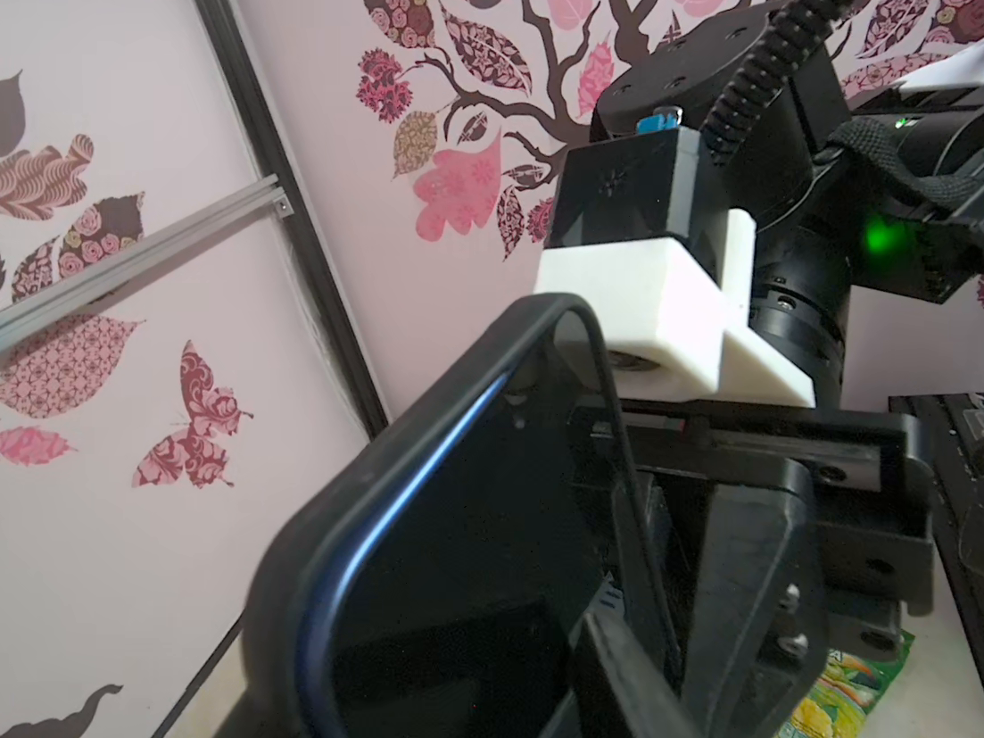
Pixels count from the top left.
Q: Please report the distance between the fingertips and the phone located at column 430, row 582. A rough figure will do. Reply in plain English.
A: From the fingertips, the distance to the phone located at column 430, row 582 comes to 0.03 m.
